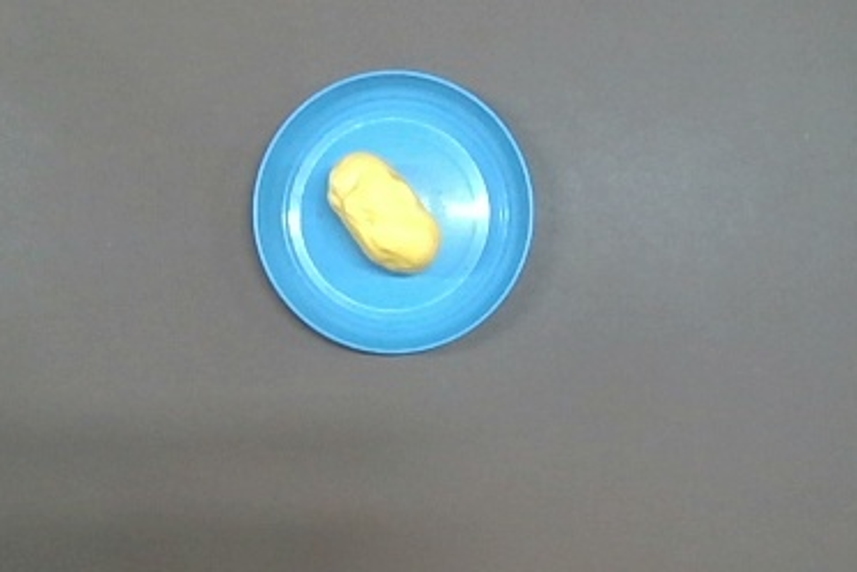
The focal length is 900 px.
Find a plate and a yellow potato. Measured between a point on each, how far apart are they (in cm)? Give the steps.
Plate: pixel (427, 125), depth: about 63.6 cm
Yellow potato: pixel (374, 201), depth: about 59.4 cm
Offset in the image plane: about 7.1 cm
Depth offset = 63.6 - 59.4 = 4.2 cm
Distance = sqrt(offset in the image plane^2 + depth offset^2) = sqrt(7.1^2 + 4.2^2) = 8.2 cm
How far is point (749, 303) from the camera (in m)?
0.649
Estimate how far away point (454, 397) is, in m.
0.658
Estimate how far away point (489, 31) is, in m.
0.638
